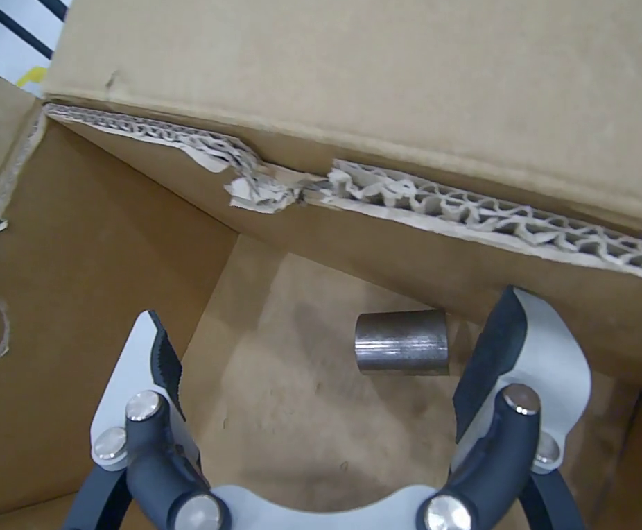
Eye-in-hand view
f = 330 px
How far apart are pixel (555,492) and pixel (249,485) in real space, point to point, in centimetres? 21.5
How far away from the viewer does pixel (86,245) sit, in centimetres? 18.3
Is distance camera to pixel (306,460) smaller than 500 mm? yes
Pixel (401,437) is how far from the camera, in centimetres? 20.0
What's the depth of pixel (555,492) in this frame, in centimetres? 7.0
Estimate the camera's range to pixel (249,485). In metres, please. 0.228
